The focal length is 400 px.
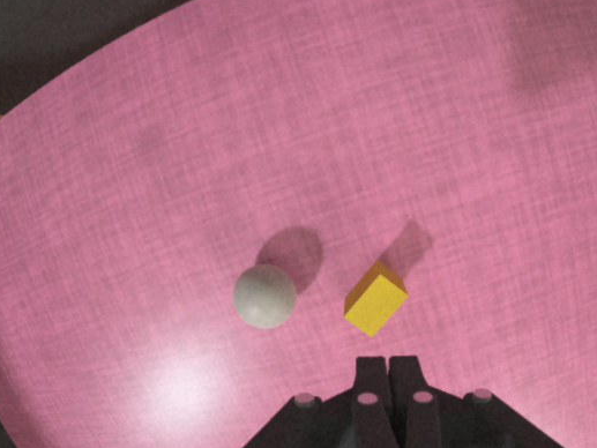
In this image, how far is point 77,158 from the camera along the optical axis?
0.273 meters

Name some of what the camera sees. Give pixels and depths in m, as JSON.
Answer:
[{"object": "block", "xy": [374, 298], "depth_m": 0.224}, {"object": "ball", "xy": [265, 296], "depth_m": 0.228}]

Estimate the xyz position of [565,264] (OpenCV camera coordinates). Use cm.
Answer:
(18.4, 2.9, 23.6)

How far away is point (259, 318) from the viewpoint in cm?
23.0

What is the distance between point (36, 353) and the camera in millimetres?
312

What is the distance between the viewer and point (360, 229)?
25.2 cm

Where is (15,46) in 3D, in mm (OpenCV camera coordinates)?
(-331, -199, 355)

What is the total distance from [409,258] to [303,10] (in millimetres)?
174

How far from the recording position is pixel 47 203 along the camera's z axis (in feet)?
0.929

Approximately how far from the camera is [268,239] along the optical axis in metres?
0.262

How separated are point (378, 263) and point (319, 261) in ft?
0.127

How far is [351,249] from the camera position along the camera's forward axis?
0.255m

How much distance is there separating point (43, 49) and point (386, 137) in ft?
1.408

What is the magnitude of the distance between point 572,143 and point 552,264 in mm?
85

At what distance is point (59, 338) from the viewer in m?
0.303
